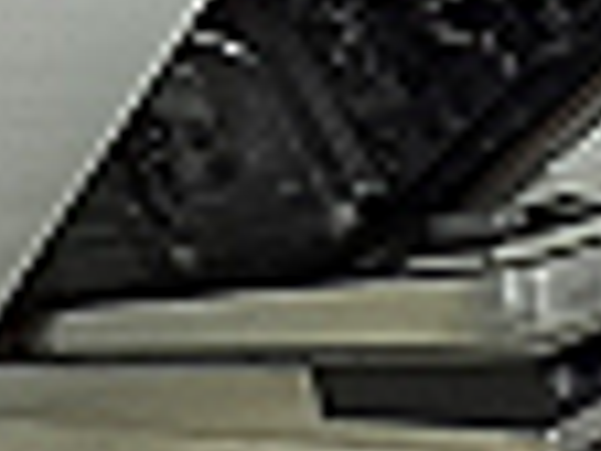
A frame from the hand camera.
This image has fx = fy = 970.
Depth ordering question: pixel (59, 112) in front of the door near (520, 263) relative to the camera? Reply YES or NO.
NO
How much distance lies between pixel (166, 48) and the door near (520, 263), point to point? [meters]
About 0.25 m
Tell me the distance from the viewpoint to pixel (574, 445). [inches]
About 18 in
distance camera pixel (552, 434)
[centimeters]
About 44 cm
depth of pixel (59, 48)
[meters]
About 0.54 m
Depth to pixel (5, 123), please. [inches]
About 23 in
